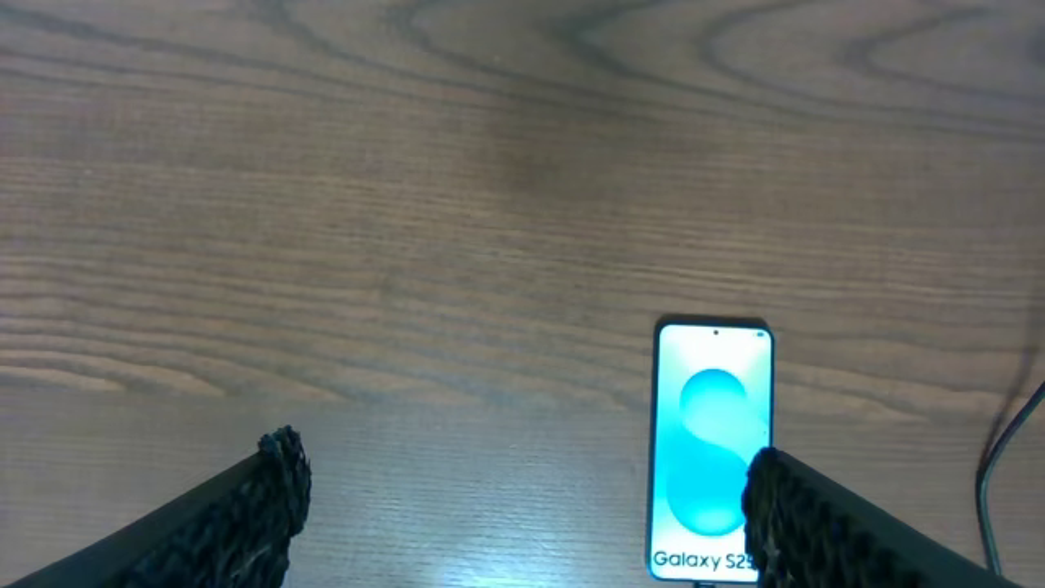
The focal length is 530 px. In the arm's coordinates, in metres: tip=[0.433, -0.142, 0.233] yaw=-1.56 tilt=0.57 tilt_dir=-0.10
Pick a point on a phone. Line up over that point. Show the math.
Phone: pixel (707, 445)
Where the gripper would land: (498, 392)
Error right in the picture ≈ 0.129 m
Error up in the picture ≈ -0.031 m
Picture right, in the arm's axes = (cos(yaw), sin(yaw)) = (cos(-1.56), sin(-1.56)) = (0.011, -1.000)
Picture up, in the arm's axes = (-sin(yaw), cos(yaw)) = (1.000, 0.011)
Move = error right · picture right + error up · picture up = 0.129 · (0.011, -1.000) + (-0.031) · (1.000, 0.011) = (-0.030, -0.129) m
Target = tip + move = (0.433, -0.142) + (-0.030, -0.129) = (0.403, -0.271) m
Length of the move = √((-0.030)² + (-0.129)²) = 0.132 m
Lined up to begin with (within 0.02 m)? 0.132 ≥ 0.02, so no
